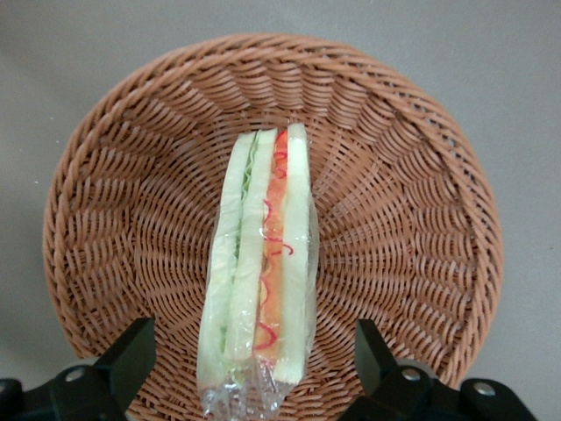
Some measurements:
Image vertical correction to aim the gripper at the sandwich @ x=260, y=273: up
